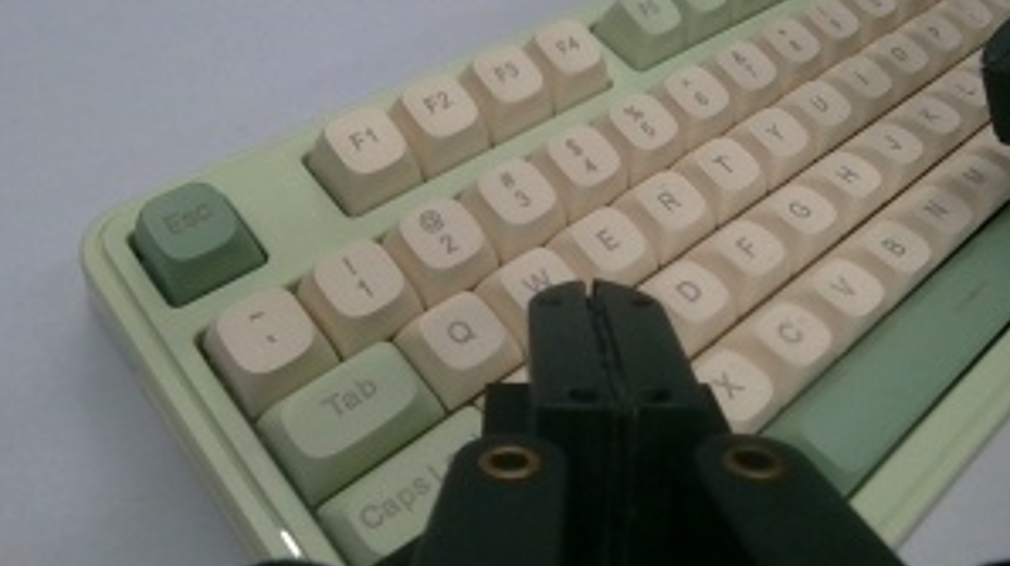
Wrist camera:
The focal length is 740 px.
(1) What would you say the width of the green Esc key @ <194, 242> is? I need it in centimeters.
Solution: Roughly 1.8 cm
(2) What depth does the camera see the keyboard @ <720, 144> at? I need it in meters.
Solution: Roughly 0.171 m
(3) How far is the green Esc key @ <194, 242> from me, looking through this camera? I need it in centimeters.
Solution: Roughly 13.2 cm
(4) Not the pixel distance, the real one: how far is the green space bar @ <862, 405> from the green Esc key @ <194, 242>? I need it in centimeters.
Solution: Roughly 12.7 cm
